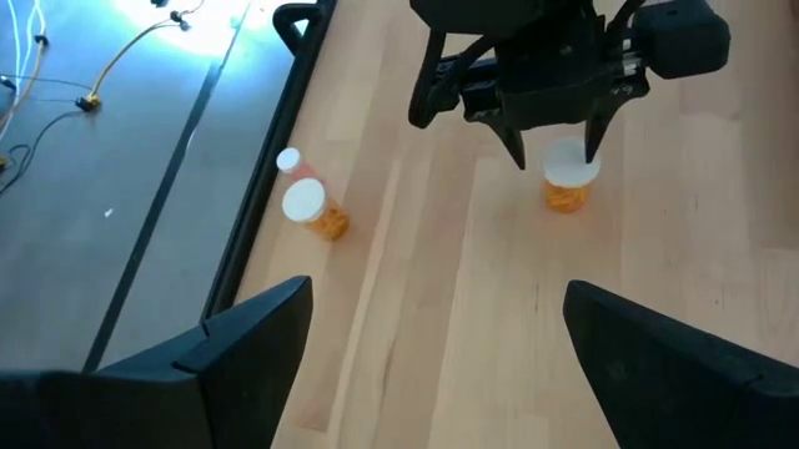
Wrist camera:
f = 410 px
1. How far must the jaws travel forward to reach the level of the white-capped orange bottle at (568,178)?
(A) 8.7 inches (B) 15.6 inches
(A)
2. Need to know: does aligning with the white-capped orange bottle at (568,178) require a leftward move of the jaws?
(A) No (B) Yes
(A)
